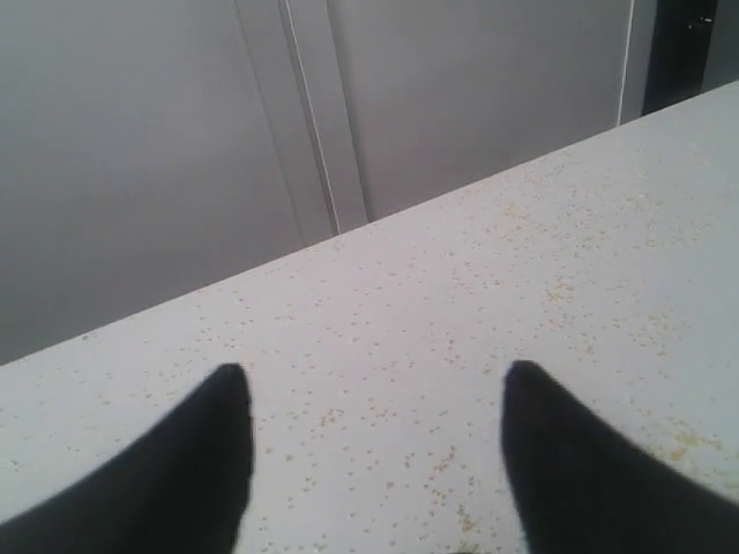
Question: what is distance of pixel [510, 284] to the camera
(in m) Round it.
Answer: 0.37 metres.

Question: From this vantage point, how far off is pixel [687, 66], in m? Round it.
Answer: 1.04 metres.

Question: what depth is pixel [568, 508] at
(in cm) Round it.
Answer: 8 centimetres.

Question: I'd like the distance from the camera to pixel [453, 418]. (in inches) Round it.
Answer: 12 inches.

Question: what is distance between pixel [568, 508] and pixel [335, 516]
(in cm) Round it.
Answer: 21 centimetres.

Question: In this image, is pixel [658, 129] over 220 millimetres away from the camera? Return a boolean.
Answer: True

